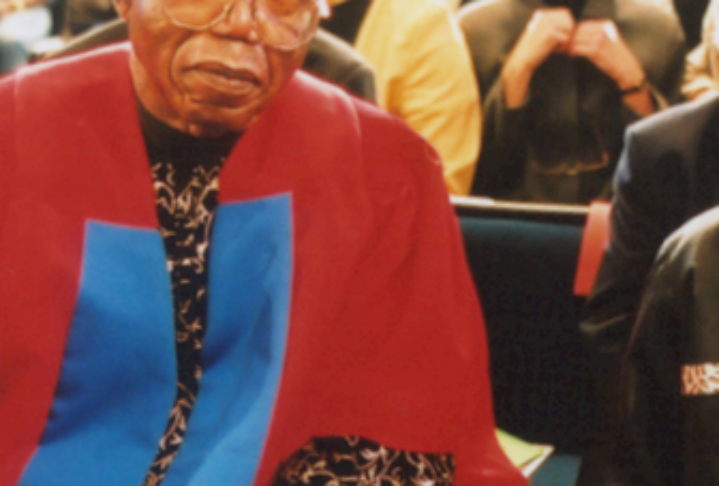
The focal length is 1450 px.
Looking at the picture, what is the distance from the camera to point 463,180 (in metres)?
2.27

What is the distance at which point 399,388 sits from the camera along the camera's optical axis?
5.91 ft

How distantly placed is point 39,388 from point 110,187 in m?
0.26

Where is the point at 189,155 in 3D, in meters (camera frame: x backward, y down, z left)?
(-1.81, -0.11, 0.21)

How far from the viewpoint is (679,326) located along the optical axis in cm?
181

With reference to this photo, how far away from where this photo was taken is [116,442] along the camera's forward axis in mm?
1757

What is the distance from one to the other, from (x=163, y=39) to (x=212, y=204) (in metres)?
0.21

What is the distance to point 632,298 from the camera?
6.52 feet

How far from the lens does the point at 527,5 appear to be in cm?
237

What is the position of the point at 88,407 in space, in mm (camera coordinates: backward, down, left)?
(-1756, 197, 322)

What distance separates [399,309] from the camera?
1.85 m

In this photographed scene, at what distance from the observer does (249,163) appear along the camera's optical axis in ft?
5.93

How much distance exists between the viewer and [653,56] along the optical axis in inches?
87.1

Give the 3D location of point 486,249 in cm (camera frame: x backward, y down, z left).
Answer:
(-212, 1, -19)

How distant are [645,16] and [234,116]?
2.56ft

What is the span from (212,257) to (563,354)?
0.60 metres

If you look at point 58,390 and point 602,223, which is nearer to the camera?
point 58,390

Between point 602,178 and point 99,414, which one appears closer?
point 99,414

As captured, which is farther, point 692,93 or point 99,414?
point 692,93

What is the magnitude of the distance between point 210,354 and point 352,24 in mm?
794

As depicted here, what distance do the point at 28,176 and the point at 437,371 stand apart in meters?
0.55
